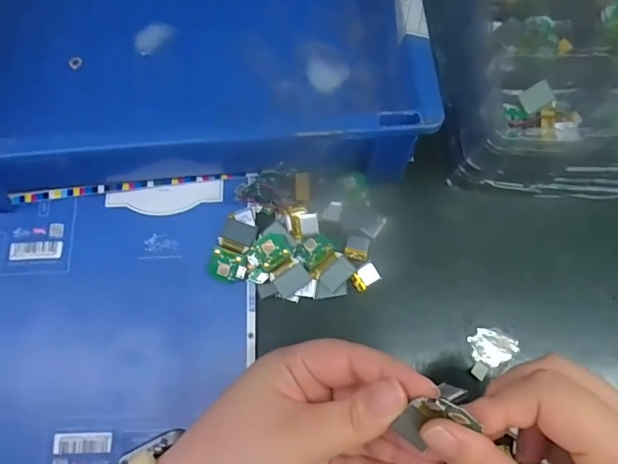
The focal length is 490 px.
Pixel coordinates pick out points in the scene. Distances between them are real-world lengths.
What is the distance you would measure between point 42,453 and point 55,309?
0.082 m

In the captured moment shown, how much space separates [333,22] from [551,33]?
0.147 metres

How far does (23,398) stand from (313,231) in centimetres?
20.0

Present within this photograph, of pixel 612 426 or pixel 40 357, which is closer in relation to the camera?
pixel 612 426

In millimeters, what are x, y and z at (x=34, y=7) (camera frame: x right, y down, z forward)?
(-205, -168, 370)

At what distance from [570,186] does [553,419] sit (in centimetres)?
17.1

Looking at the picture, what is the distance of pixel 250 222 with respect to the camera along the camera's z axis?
0.310m

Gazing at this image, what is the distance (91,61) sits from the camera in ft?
1.126

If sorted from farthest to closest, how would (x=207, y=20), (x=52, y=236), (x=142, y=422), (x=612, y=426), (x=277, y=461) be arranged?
(x=207, y=20) → (x=52, y=236) → (x=142, y=422) → (x=277, y=461) → (x=612, y=426)

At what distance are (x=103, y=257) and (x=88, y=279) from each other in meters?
0.016

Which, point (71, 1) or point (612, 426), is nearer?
point (612, 426)

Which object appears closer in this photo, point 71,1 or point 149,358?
point 149,358

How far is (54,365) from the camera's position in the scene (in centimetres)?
29.9

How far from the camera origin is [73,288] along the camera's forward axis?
307 mm

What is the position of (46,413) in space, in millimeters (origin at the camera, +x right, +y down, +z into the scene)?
(-155, 107, 289)

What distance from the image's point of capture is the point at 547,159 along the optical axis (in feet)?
0.918

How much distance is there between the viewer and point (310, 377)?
9.00 inches

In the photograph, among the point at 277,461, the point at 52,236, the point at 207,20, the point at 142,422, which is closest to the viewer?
the point at 277,461

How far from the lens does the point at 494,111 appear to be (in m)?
0.284

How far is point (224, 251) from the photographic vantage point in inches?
11.85

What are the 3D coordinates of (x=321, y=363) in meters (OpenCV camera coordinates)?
(0.006, 0.062, 0.228)

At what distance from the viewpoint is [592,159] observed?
0.916 feet

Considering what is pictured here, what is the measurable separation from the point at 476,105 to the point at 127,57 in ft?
0.773
